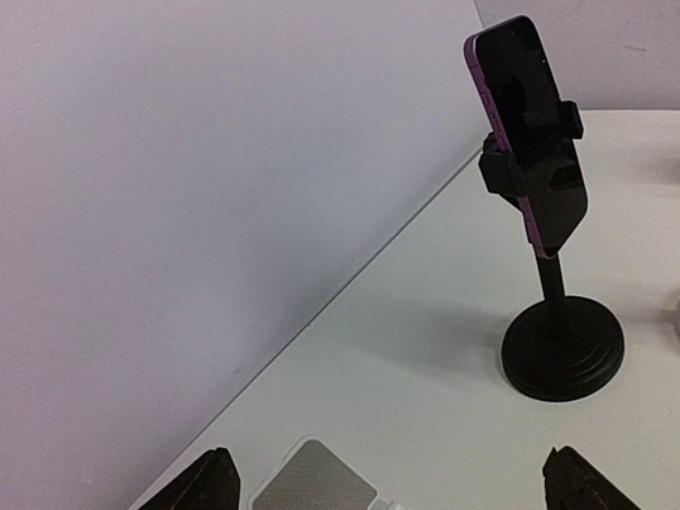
**Is the black phone stand near x=565, y=344 found on the right side of the jaws from the camera's view?
a) Yes b) No**
a

